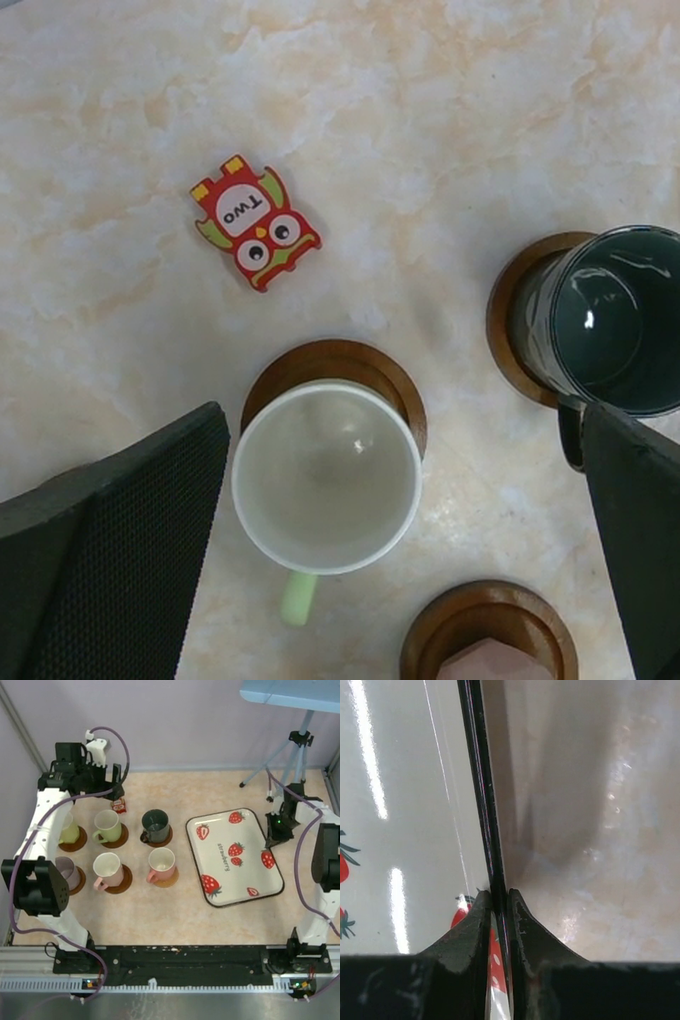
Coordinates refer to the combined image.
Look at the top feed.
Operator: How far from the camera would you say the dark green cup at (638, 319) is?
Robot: around 372 mm
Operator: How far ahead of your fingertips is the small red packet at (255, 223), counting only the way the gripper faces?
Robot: around 196 mm
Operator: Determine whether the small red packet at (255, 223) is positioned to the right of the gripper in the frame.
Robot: no
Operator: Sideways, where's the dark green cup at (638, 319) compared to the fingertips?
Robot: 142 mm right
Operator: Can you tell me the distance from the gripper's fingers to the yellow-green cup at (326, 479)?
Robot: around 224 mm
